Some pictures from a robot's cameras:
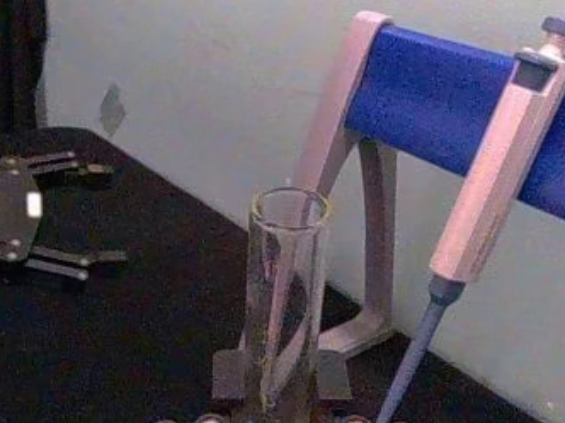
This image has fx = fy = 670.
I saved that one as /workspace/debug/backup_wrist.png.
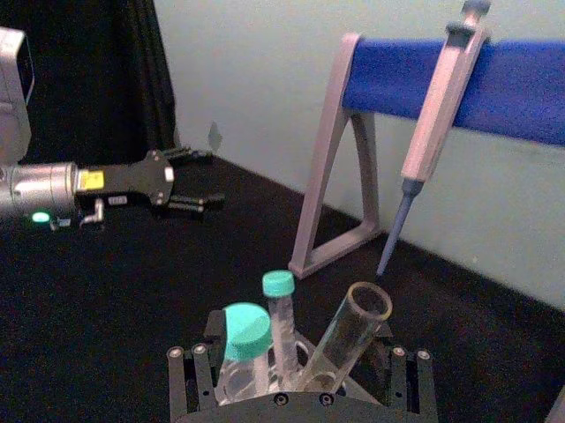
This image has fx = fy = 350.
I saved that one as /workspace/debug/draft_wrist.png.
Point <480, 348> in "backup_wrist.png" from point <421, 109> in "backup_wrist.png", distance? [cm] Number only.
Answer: 23.6
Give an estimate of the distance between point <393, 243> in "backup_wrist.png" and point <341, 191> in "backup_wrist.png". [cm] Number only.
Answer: 10.0
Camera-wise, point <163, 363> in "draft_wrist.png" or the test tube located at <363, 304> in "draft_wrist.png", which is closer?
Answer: test tube located at <363, 304> in "draft_wrist.png"
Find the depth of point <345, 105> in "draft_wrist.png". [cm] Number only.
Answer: 36.9
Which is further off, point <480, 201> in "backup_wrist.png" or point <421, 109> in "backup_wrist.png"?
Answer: point <421, 109> in "backup_wrist.png"
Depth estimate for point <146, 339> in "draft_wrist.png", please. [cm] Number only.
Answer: 34.4
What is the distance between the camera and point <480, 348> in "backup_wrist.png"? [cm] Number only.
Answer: 53.8
